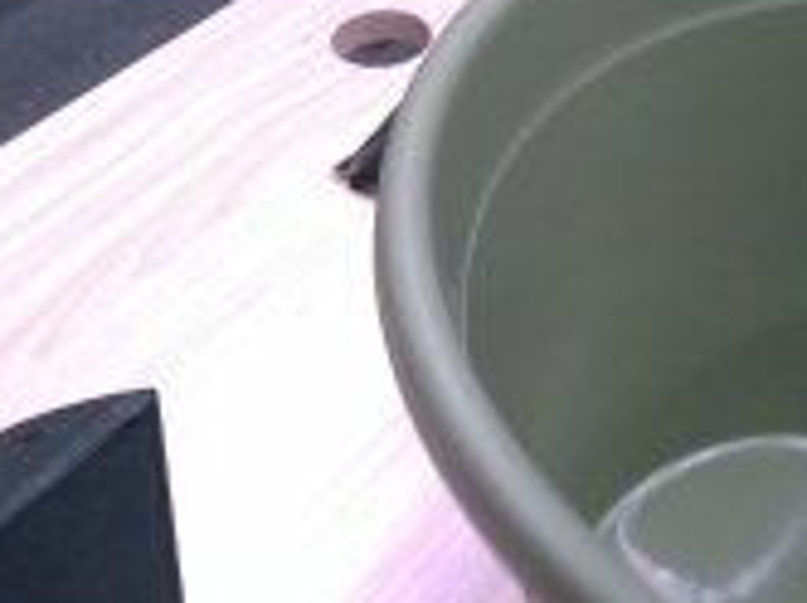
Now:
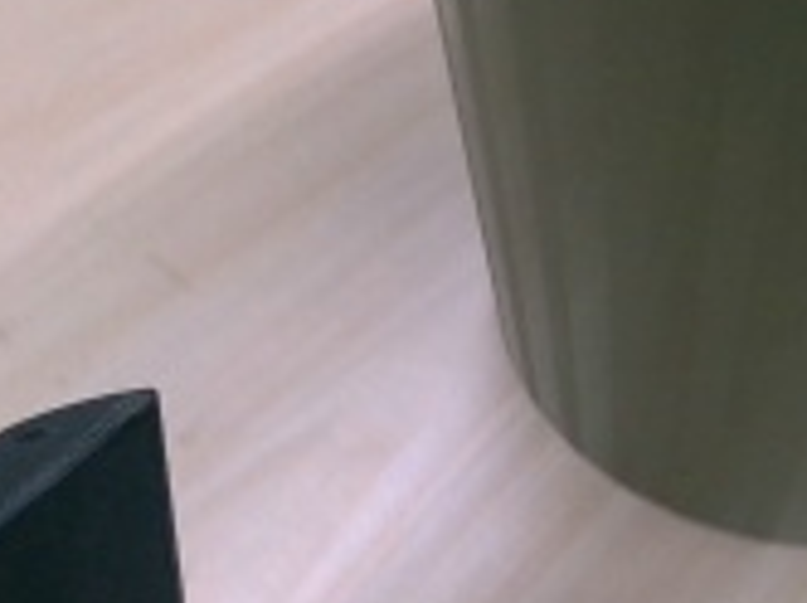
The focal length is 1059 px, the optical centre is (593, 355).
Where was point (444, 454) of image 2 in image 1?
out of view
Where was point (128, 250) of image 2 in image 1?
out of view
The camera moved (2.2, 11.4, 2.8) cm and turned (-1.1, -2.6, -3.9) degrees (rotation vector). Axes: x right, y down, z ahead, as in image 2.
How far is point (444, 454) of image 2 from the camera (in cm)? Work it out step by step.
Match in image 1: out of view, so can't triangulate
Depth ≈ 26.0 cm
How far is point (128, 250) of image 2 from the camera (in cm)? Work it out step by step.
Match in image 1: out of view, so can't triangulate
Depth ≈ 29.9 cm
